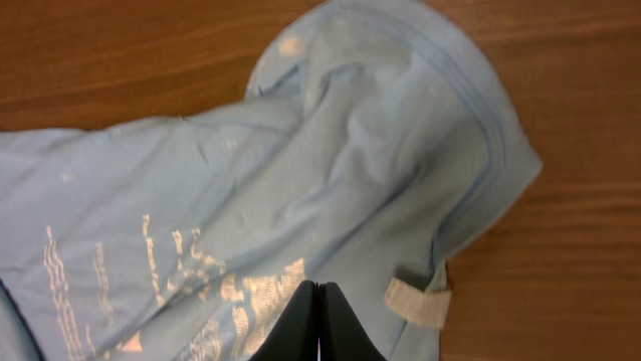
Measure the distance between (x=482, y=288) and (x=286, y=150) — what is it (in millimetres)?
162

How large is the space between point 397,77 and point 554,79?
0.087 m

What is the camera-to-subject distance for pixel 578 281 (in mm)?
200

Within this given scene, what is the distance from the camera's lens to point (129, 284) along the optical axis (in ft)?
0.998

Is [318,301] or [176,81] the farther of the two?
[176,81]

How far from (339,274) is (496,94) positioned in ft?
0.519

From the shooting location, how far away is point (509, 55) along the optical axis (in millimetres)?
188

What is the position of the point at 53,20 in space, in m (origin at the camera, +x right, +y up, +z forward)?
(-0.227, 0.136, 0.273)

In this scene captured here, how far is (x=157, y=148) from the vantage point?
26.8 cm

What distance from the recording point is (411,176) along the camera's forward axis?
0.708 ft

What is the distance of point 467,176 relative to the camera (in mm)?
206

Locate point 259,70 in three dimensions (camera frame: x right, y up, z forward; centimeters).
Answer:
(-4.3, 7.8, 23.1)

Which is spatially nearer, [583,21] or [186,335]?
[583,21]

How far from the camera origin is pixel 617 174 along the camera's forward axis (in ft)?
0.603

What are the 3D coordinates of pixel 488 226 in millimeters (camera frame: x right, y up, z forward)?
(108, -30, 208)

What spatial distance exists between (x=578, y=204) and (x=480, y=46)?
0.110m

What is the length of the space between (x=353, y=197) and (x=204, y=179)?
121 mm

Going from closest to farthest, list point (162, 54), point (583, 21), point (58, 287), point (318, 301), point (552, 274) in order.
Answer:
1. point (318, 301)
2. point (583, 21)
3. point (552, 274)
4. point (162, 54)
5. point (58, 287)

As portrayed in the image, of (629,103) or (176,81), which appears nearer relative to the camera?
(629,103)

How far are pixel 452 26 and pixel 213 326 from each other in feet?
0.964

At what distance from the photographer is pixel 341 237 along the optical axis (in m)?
0.234

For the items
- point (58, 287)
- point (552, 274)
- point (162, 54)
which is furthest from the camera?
point (58, 287)

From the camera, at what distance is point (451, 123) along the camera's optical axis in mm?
203
